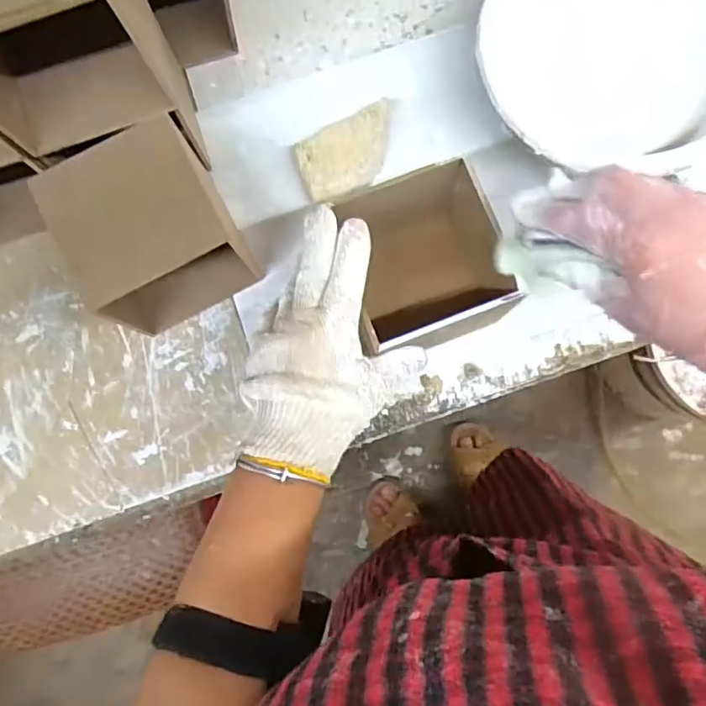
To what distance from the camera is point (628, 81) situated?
0.491 meters

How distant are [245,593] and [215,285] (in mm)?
298

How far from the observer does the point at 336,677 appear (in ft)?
0.655

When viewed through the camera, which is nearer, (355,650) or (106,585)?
(355,650)

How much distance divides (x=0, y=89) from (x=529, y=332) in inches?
17.01

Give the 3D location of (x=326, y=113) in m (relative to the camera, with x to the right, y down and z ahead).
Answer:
(-0.025, -0.225, 0.533)

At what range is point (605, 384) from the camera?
3.732ft

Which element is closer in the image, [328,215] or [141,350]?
[328,215]

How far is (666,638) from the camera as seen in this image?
16.8 cm

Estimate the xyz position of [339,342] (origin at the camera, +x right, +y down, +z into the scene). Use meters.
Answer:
(-0.009, -0.007, 0.358)

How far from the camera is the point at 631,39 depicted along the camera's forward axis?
48.0 cm

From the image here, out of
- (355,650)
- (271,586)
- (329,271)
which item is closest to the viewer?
(355,650)

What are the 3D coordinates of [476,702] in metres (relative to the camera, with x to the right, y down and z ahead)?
(0.036, 0.102, 0.165)

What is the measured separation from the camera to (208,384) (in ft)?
1.614

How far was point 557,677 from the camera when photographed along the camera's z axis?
0.538ft

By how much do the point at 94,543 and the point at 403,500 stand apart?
0.586 meters

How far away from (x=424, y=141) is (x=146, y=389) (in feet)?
1.088

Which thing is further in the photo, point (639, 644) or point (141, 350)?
point (141, 350)

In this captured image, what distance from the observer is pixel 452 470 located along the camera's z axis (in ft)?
3.804

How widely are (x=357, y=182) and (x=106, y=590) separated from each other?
0.552 meters

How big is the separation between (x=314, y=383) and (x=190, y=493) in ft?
0.721

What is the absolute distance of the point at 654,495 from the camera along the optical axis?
1146mm

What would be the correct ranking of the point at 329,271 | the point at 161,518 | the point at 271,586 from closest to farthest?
the point at 271,586 < the point at 329,271 < the point at 161,518
